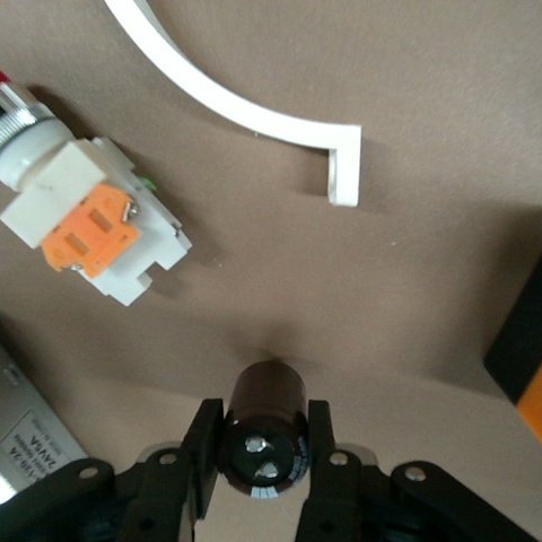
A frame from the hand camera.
Input: Tell me how wide the capacitor located at (263, 446) is. Measure in meters.
Output: Looks like 0.026 m.
Input: how long the capacitor located at (263, 446) in real life
Measure in meters.
Output: Best guess, 0.052 m.
Input: How much distance separates the camera from the capacitor located at (263, 446)? Measure in meters.
Output: Approximately 0.137 m.
